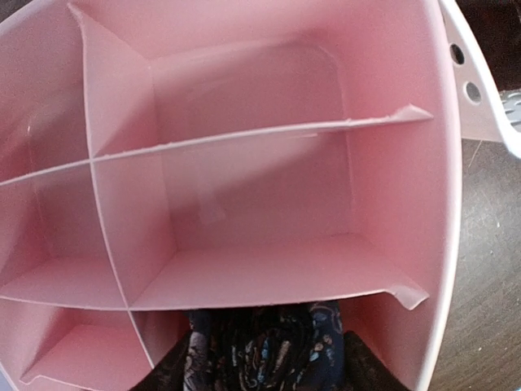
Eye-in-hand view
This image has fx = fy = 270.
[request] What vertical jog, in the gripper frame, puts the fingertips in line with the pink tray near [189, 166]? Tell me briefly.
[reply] 1.7 inches up relative to the gripper axis.
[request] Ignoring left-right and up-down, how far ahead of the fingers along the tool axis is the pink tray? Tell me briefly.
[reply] 3.2 inches more.
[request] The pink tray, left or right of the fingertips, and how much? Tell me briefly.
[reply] Just about 1.8 inches left.
